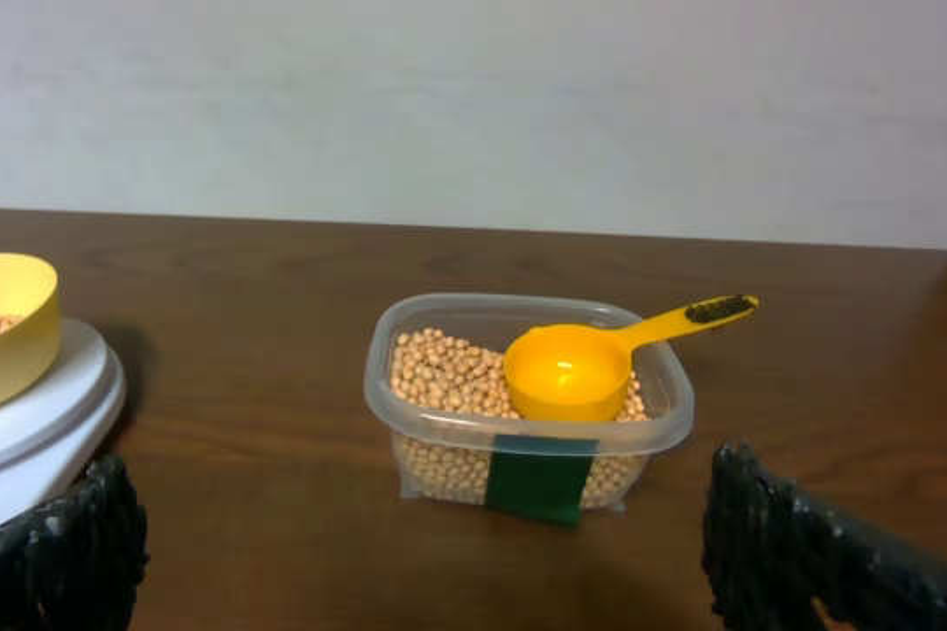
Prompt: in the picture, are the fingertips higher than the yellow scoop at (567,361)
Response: Nope.

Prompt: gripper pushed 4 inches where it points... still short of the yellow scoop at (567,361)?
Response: Yep.

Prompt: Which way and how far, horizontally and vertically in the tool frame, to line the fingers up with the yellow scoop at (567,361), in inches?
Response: right by 3.1, down by 3.0

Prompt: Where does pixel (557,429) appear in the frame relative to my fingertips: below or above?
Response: Above.

